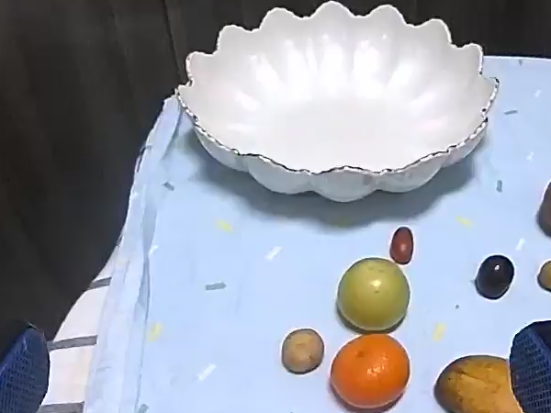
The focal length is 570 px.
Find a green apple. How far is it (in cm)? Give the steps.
Location: (370, 295)
Opposite edges: (336, 295), (410, 295)
Apparent span = 410 − 336 = 74 px
Physical span ≈ 4.7 cm
Depth = focal length × physical span / apparent span = 570 × 4.7 / 74 = 36.2 cm
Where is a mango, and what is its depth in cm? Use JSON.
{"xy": [482, 403], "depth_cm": 28.3}
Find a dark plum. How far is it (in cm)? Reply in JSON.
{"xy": [493, 276], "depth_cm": 36.7}
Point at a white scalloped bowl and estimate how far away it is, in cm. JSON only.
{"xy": [338, 103], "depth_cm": 56.7}
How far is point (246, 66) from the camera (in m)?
0.570
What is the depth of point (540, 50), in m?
0.737
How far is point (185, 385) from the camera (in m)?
0.336
